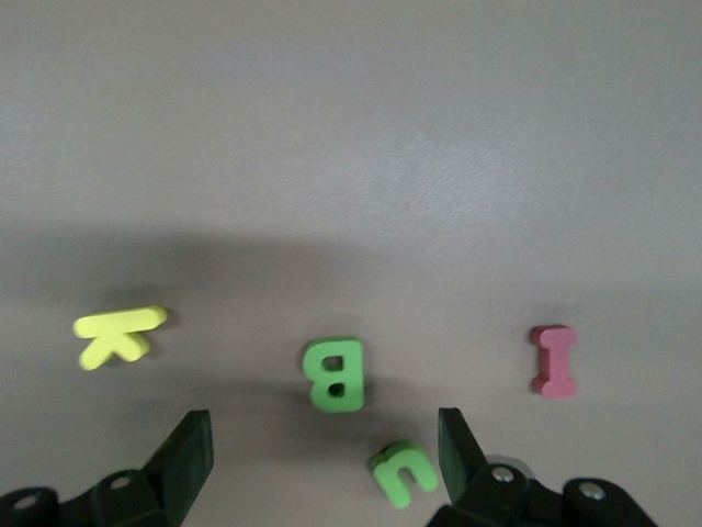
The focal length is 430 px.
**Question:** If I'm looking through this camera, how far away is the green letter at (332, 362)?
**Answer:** roughly 18.4 centimeters

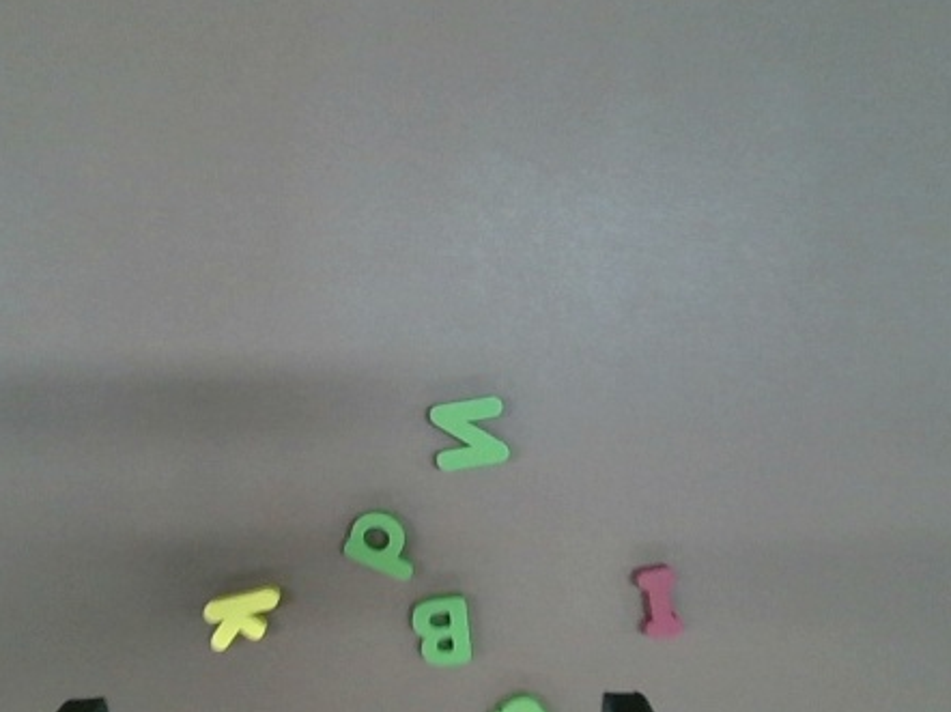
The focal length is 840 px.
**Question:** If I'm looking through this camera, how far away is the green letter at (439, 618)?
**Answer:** roughly 37.7 centimeters

